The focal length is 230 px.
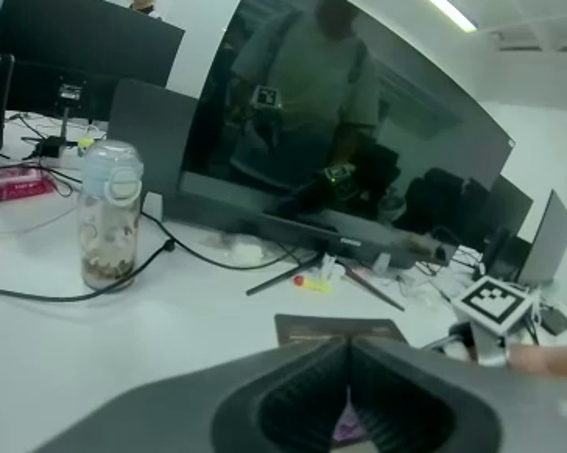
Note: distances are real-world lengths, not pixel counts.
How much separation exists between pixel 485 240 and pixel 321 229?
0.93 meters

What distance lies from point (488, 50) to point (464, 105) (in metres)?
4.01

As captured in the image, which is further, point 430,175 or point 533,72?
point 533,72

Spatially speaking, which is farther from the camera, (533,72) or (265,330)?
(533,72)

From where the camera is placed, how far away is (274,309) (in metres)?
0.37

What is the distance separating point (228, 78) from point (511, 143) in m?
0.61

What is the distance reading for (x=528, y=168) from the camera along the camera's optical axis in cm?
163.5

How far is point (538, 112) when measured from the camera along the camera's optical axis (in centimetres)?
152.8

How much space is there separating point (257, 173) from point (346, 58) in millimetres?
216

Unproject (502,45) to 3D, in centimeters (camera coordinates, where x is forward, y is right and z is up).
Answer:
(197.3, 307.5, 280.7)

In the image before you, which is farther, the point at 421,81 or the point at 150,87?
the point at 150,87

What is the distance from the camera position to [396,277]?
0.59 m

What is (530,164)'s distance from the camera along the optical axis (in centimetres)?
162.0

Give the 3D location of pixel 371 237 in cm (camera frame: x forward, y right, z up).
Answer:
(43.9, 17.2, -2.2)

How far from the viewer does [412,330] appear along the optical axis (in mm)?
397

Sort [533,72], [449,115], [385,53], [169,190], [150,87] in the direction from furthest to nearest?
1. [533,72]
2. [169,190]
3. [150,87]
4. [449,115]
5. [385,53]

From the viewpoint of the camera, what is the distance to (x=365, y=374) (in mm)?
88

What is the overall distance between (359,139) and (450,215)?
0.975ft

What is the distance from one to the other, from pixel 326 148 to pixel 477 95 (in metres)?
3.83

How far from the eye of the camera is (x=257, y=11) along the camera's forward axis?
254mm

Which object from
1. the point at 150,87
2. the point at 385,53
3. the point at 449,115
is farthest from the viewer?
the point at 150,87

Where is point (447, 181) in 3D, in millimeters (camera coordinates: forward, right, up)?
(397, 331, 95)

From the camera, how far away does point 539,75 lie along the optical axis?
4.867 ft
